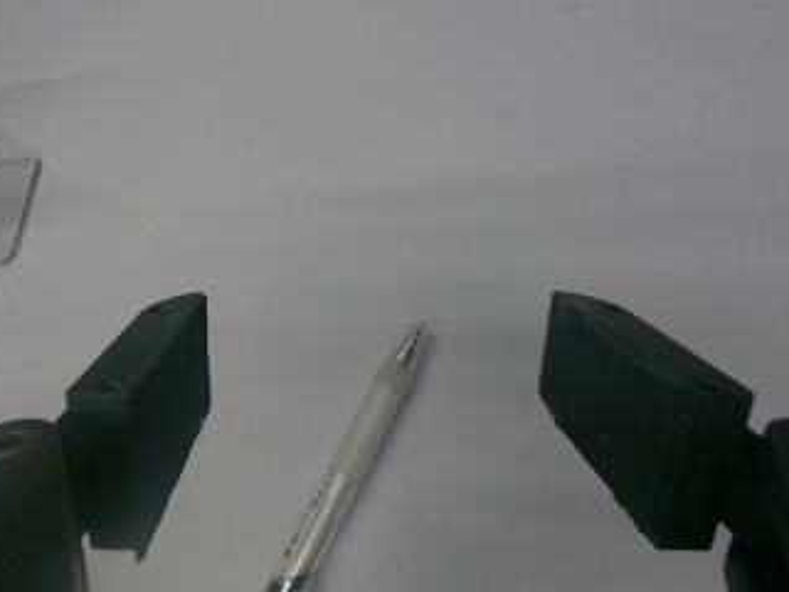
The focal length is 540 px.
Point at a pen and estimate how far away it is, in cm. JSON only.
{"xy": [348, 469], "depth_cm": 16.6}
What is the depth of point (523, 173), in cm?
19.0
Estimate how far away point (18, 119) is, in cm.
28.4
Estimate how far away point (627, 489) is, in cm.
7.8
